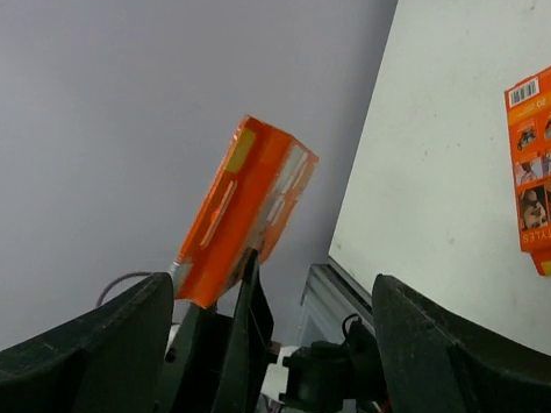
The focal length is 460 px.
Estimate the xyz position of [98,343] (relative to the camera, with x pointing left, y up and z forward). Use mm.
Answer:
(33, -25, 84)

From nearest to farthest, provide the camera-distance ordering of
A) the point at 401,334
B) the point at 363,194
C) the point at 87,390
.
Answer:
the point at 87,390 → the point at 401,334 → the point at 363,194

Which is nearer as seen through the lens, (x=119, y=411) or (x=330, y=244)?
(x=119, y=411)

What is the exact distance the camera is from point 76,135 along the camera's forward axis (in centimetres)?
69.5

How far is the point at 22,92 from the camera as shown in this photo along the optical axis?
0.66 metres

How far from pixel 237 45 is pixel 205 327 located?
0.54 m

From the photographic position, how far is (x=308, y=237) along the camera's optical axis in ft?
2.90

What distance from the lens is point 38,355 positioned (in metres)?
0.07

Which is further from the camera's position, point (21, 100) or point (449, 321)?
point (21, 100)

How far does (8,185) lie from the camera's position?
2.250 feet

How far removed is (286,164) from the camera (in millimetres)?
230

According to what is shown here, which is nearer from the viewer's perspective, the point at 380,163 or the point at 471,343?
the point at 471,343

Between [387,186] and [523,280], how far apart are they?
0.28 metres

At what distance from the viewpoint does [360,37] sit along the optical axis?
79.4cm

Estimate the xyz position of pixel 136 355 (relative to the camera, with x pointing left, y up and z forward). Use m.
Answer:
(0.032, -0.035, 0.106)

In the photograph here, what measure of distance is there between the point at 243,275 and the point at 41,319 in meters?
0.62

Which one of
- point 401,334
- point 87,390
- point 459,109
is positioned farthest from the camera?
point 459,109

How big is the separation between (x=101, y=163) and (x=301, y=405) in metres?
0.47

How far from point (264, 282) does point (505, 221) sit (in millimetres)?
494

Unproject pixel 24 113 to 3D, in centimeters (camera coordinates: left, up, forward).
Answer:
(36.6, 13.6, 66.3)

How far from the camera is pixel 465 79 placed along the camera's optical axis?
577mm

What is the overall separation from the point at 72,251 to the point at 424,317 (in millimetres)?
748

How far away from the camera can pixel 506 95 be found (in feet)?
1.59
